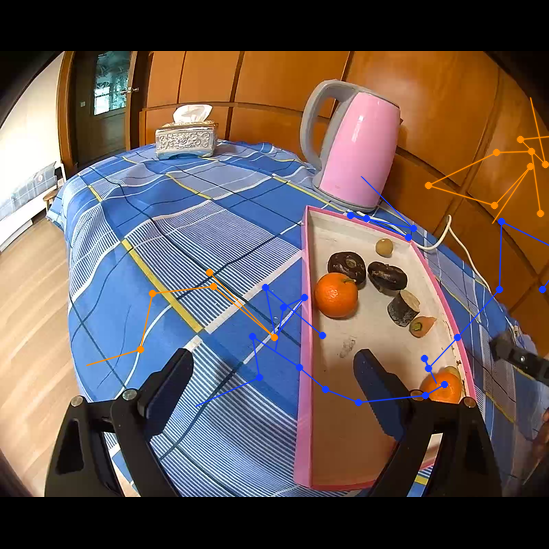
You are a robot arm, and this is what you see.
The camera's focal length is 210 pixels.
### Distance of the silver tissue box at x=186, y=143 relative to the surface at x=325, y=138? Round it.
Roughly 37 centimeters.

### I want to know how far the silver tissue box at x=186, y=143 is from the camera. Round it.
Roughly 43 centimeters.

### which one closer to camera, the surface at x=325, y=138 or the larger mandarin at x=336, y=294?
The larger mandarin at x=336, y=294.

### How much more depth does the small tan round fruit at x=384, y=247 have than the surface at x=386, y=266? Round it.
Roughly 6 centimeters.

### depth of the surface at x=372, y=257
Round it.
Roughly 27 centimeters.

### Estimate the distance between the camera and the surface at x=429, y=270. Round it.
Roughly 24 centimeters.

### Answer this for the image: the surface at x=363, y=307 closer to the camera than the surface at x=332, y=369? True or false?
False.

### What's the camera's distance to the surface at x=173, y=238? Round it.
Roughly 22 centimeters.

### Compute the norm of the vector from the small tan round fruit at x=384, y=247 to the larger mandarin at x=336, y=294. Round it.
Roughly 16 centimeters.

